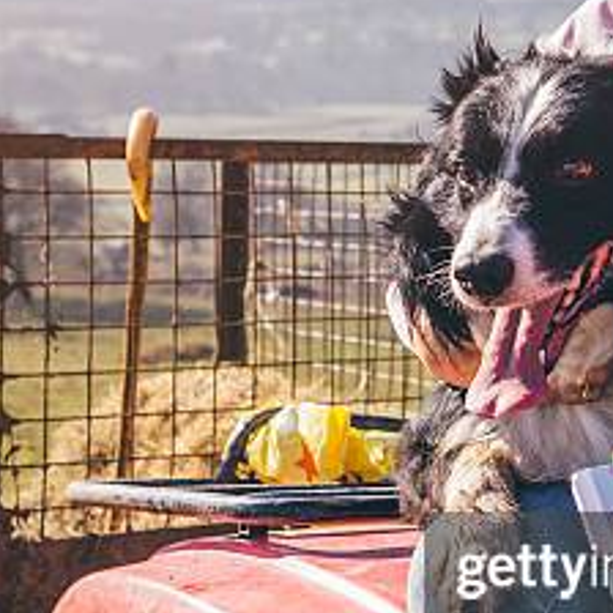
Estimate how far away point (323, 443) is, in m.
3.60
